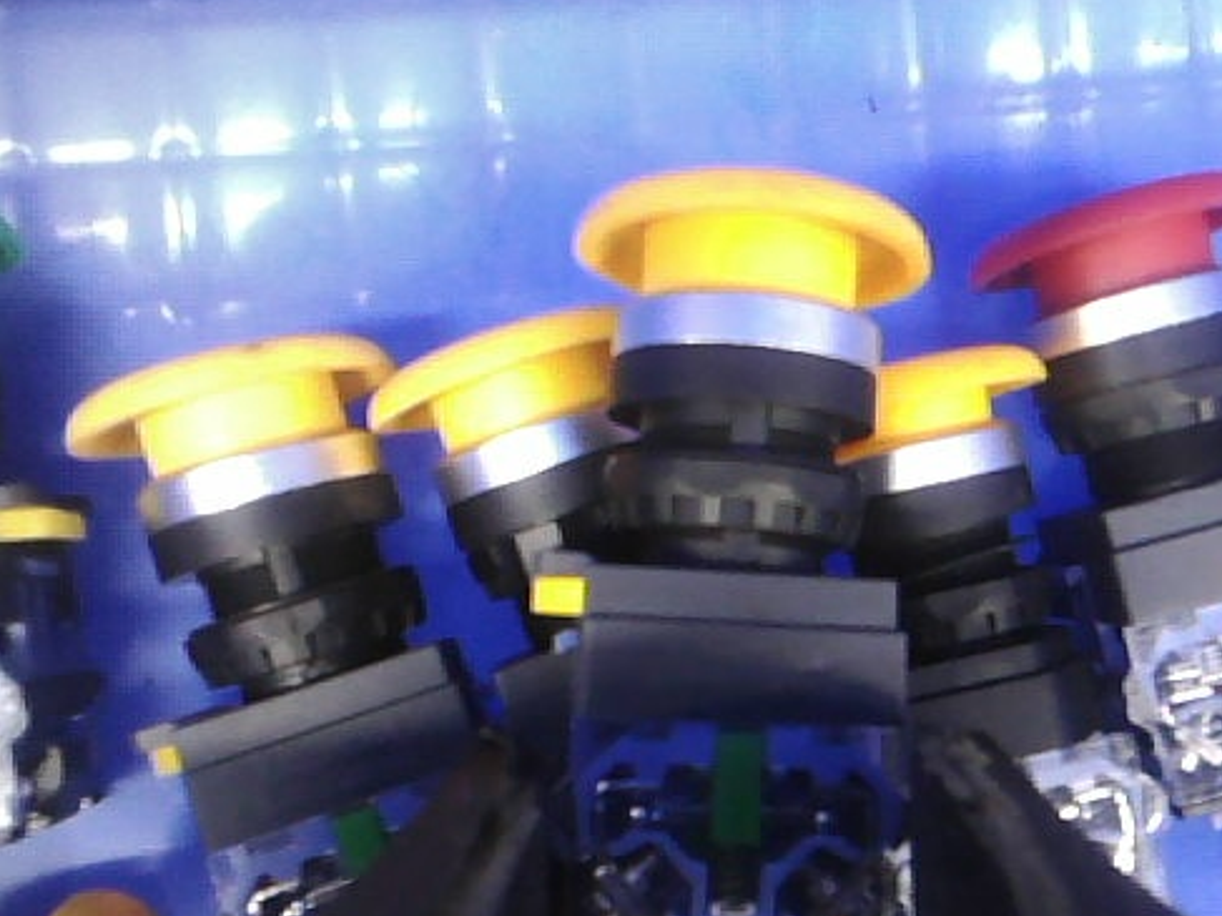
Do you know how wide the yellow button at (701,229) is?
1.2 cm
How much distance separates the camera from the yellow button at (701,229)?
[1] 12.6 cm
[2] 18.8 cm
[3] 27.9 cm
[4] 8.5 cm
1
